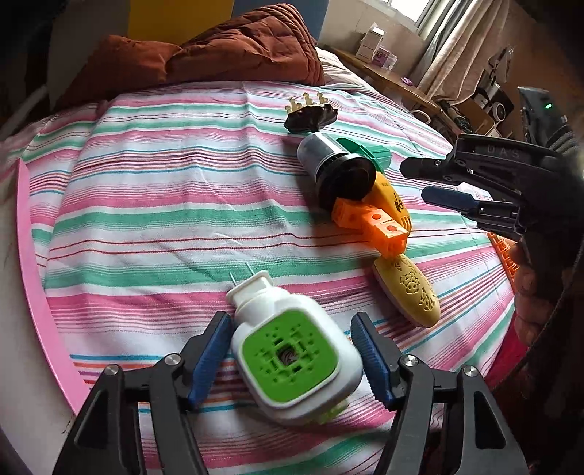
[request] Estimate the extra distance from the camera to the spot at pixel x=254, y=113 compared with the spot at pixel x=304, y=266. [mm]
[reply] 81 millimetres.
[request] The spot at pixel x=471, y=320 is how far from the spot at pixel x=254, y=113? [mm]
[reply] 359 millimetres.
[request] Which is farther out, the spot at pixel x=164, y=151 or the spot at pixel x=415, y=383?
[reply] The spot at pixel x=164, y=151.
[request] Tell me: the spot at pixel x=471, y=320 or the spot at pixel x=333, y=287, which is nearer the camera?
[reply] The spot at pixel x=333, y=287.
